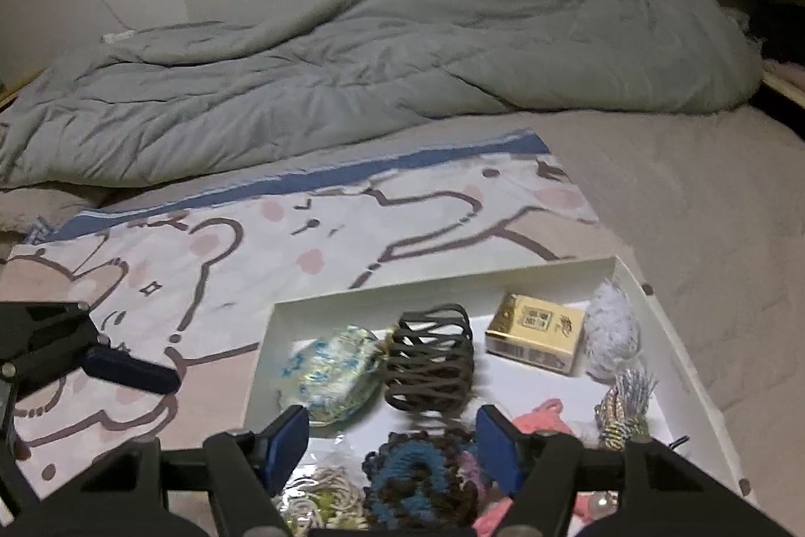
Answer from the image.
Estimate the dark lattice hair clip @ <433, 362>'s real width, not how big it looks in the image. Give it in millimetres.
64 millimetres.
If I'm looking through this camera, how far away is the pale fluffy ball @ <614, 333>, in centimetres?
30.1 centimetres.
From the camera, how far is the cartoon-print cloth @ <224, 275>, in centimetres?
49.1 centimetres.
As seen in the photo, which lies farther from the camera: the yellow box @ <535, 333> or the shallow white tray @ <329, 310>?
The shallow white tray.
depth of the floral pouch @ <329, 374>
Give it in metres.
0.330 metres.
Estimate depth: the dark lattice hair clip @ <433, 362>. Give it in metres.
0.309 metres.
